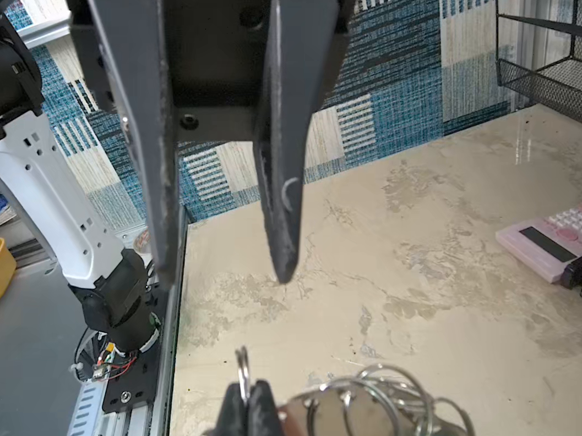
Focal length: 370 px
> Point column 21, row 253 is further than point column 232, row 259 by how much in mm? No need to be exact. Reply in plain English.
Depth difference is 173 millimetres.
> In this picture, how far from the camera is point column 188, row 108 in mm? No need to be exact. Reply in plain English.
Close to 145 millimetres.
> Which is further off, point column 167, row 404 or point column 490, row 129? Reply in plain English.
I think point column 490, row 129.
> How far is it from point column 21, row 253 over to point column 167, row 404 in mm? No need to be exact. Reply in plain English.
It comes to 596 millimetres.
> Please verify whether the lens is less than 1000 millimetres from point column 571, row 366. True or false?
True.
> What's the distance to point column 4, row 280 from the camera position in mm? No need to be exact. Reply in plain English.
Somewhere near 708 millimetres.
